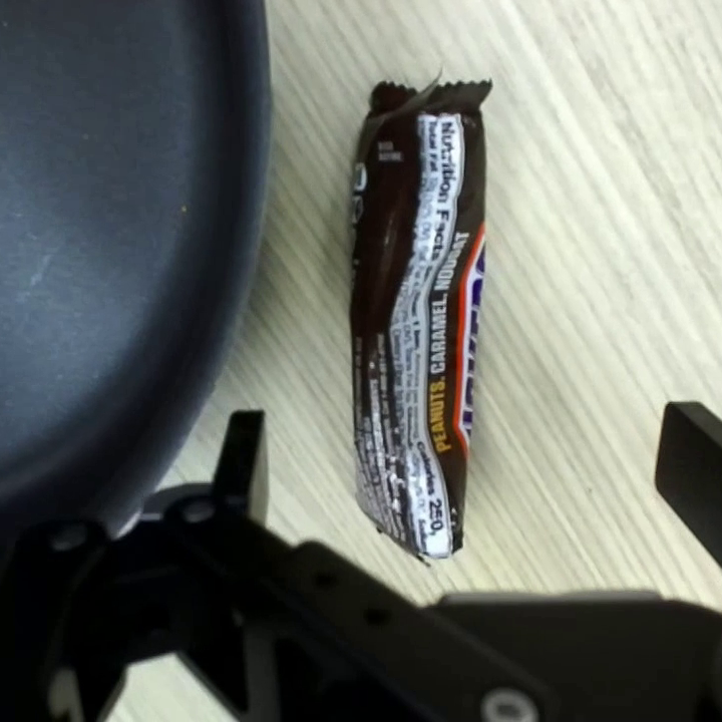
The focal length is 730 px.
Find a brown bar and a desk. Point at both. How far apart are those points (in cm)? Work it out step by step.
Brown bar: at (417, 320), depth ≈ 18.6 cm
Desk: at (630, 250), depth ≈ 19.9 cm
Gap in the image plane ≈ 6.2 cm
Depth gap = 19.9 - 18.6 = 1.3 cm
Distance = sqrt(gap in the image plane^2 + depth gap^2) = sqrt(6.2^2 + 1.3^2) = 6.3 cm
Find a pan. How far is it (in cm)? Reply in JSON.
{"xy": [79, 222], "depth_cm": 20.6}
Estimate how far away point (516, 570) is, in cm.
22.5
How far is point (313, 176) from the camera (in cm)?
20.1
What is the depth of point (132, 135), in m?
0.20
